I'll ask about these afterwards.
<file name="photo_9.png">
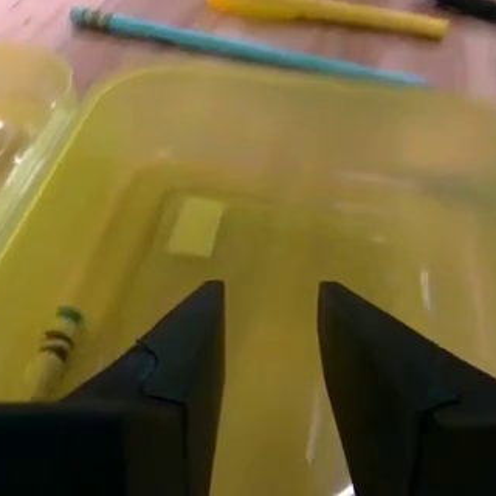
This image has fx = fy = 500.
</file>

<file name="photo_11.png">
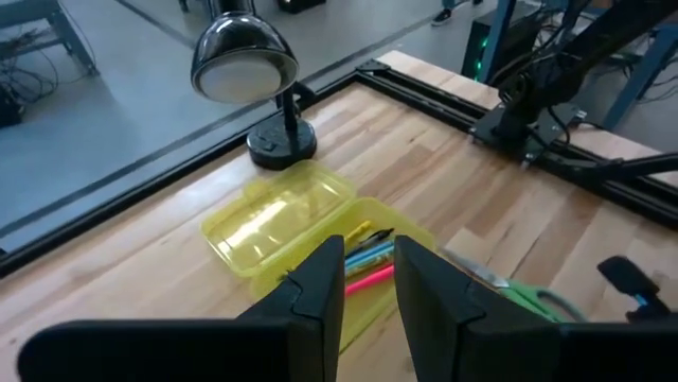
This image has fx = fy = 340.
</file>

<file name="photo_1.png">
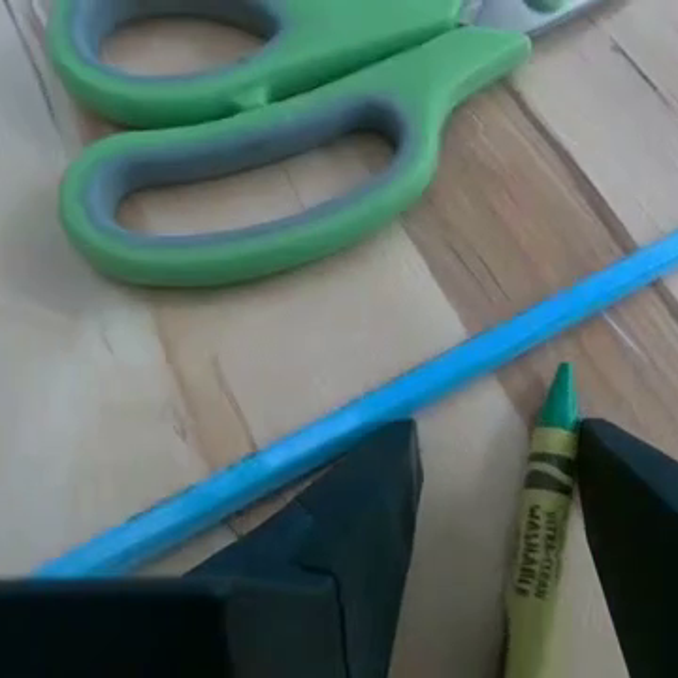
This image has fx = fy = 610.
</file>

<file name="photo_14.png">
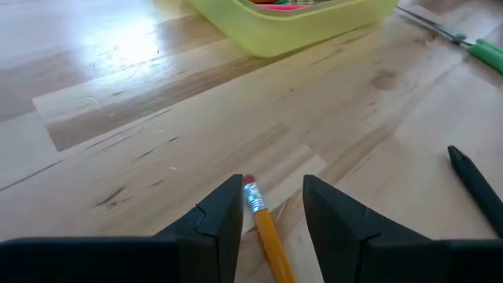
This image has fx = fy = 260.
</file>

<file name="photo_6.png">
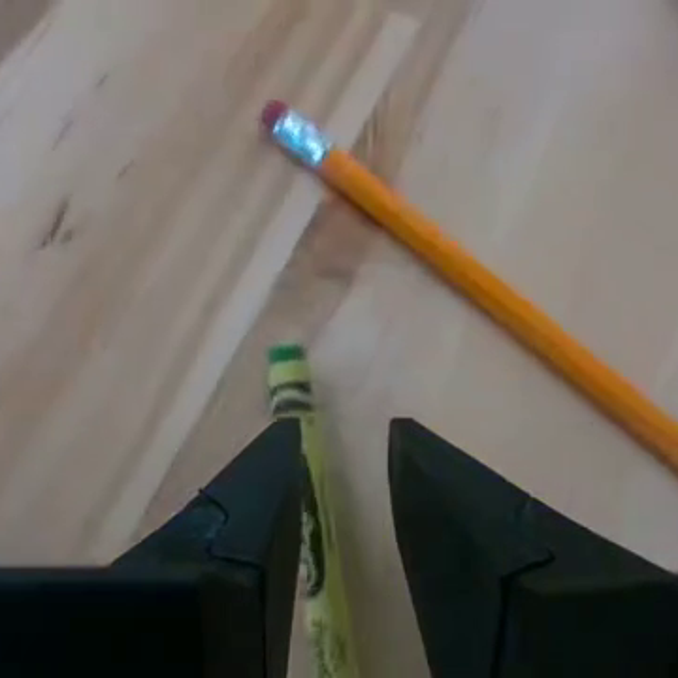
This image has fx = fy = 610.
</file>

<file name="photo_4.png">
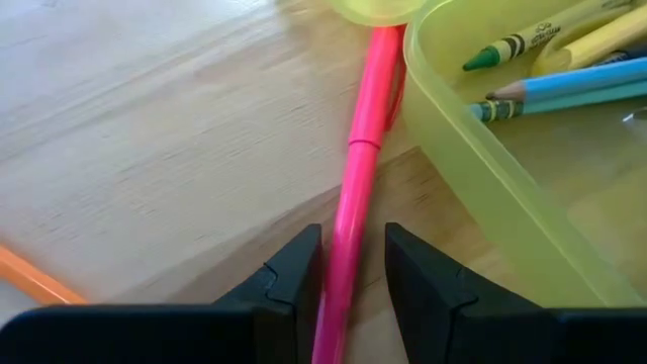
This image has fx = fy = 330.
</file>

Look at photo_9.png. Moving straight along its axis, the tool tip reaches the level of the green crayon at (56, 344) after 25 mm.
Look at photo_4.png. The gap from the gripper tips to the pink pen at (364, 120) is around 40 mm.
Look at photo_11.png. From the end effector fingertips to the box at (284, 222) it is 431 mm.
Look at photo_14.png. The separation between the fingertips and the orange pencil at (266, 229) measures 24 mm.
